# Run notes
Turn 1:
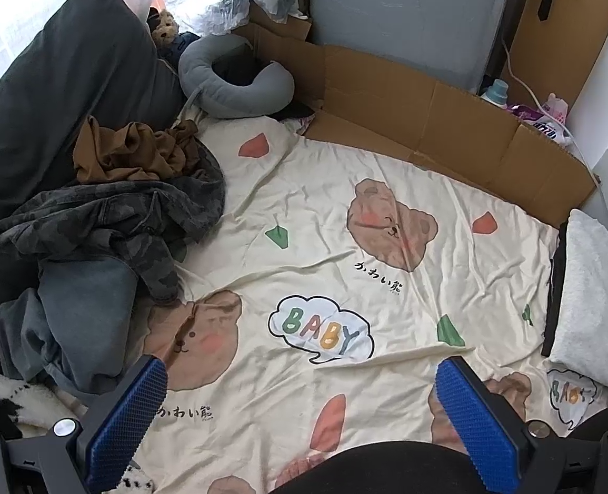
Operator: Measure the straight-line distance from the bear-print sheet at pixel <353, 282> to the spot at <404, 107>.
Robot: Going straight from the bear-print sheet at pixel <353, 282> to the spot at <404, 107> covers 46 cm.
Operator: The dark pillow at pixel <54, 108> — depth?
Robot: Measured from the camera, the dark pillow at pixel <54, 108> is 46 cm away.
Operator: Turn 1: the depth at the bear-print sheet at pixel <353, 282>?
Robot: The depth of the bear-print sheet at pixel <353, 282> is 58 cm.
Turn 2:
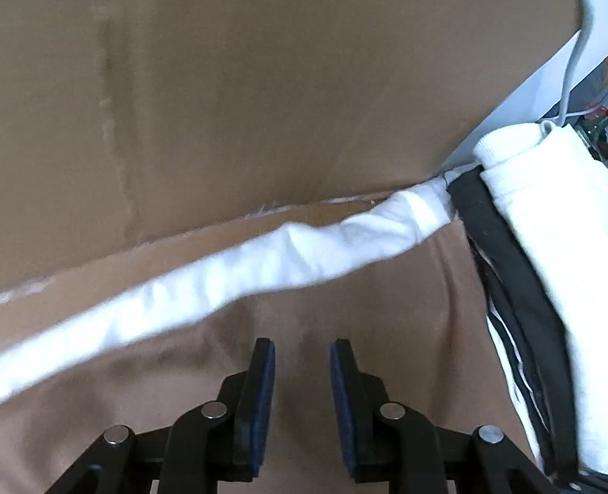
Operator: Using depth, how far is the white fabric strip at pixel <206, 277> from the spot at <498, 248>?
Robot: The direct distance between the white fabric strip at pixel <206, 277> and the spot at <498, 248> works out to 20 cm.
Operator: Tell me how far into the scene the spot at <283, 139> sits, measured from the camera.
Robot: The spot at <283, 139> has a depth from the camera of 14 cm.
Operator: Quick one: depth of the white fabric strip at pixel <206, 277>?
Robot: The distance from the camera to the white fabric strip at pixel <206, 277> is 17 cm.
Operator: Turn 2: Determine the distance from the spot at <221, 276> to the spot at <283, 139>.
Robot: The actual distance between the spot at <221, 276> and the spot at <283, 139> is close to 8 cm.
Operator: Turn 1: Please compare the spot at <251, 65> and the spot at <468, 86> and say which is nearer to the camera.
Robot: Of the spot at <251, 65> and the spot at <468, 86>, the camera is closer to the spot at <468, 86>.
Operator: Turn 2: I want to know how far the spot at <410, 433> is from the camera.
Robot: The photo places the spot at <410, 433> at a depth of 7 cm.
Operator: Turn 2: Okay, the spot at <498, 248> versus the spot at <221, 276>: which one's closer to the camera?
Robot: Of the spot at <498, 248> and the spot at <221, 276>, the one in front from the camera's view is the spot at <221, 276>.
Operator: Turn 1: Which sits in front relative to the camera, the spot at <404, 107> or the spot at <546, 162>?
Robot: Checking the spot at <404, 107> against the spot at <546, 162>, the one with less depth is the spot at <546, 162>.
